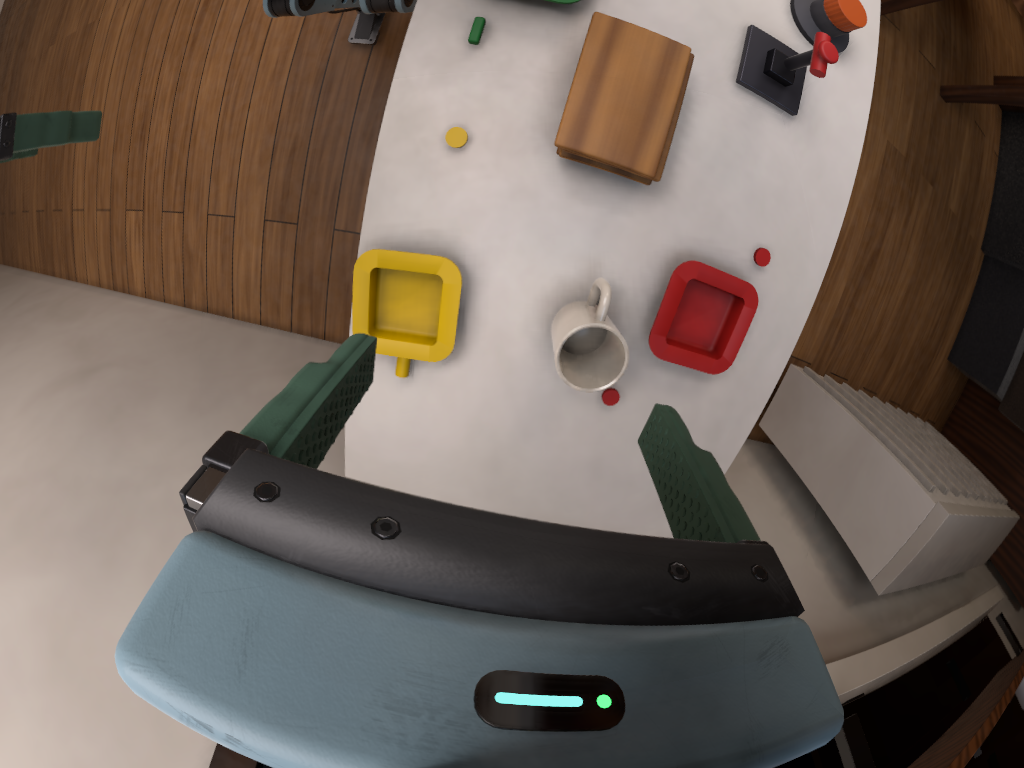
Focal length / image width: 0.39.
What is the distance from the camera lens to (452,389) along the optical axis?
515 mm

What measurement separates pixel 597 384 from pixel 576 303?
0.099 meters

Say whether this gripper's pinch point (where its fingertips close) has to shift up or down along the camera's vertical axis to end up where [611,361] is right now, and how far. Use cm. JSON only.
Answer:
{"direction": "up", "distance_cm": 2.8}

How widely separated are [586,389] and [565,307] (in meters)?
0.103

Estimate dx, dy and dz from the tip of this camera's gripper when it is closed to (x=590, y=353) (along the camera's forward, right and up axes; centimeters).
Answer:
(32.6, 9.4, 4.0)

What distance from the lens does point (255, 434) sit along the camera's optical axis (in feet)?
0.263

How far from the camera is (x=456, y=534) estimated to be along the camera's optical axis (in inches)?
2.32

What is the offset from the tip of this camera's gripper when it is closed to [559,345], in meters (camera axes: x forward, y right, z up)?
(0.233, 0.045, 0.041)

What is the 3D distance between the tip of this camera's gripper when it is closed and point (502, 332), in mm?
331

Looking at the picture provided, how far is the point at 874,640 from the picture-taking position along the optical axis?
58.3 centimetres

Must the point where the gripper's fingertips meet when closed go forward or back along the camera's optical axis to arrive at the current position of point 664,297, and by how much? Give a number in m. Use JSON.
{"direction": "forward", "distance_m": 0.268}

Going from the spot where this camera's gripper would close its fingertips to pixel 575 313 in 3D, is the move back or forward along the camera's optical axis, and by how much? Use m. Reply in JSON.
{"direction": "forward", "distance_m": 0.261}

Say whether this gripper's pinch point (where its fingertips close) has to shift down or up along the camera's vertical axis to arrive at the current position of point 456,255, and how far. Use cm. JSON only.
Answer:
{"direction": "up", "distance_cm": 14.9}

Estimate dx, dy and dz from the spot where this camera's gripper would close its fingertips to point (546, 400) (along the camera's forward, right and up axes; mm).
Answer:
(367, 44, -18)

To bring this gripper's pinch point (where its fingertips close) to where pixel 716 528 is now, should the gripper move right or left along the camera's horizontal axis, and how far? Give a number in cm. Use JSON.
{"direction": "right", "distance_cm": 5.5}

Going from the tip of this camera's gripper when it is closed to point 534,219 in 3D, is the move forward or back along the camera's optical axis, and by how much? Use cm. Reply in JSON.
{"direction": "forward", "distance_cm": 26.1}

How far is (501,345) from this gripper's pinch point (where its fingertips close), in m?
0.336

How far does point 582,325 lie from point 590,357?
10.1 centimetres

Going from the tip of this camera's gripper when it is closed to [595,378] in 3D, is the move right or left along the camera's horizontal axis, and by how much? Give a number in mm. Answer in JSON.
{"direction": "right", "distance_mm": 89}

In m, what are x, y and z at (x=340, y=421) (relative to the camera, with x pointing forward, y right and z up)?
(0.119, -0.055, -0.012)
